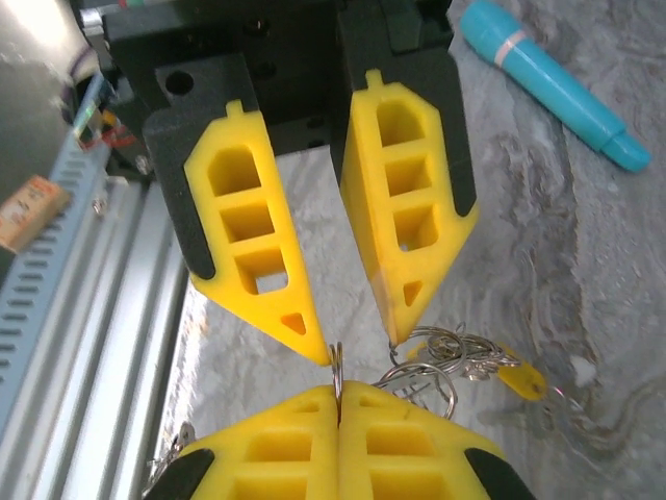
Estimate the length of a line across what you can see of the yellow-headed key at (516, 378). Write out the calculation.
True size ~ 2.3 cm
Edge pixels: (509, 387), (529, 363)
Size in pixels = sqrt((529 - 509)**2 + (387 - 363)**2) = 31 px
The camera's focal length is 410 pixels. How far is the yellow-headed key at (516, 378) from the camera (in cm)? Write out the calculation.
Distance = focal length * true size / size in pixels = 410 * 2.3 / 31 = 30.4 cm
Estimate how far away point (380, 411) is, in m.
0.076
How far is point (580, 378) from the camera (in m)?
0.288
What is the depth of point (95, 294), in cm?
30.5
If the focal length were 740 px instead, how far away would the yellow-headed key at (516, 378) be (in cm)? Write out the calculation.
Distance = focal length * true size / size in pixels = 740 * 2.3 / 31 = 54.9 cm
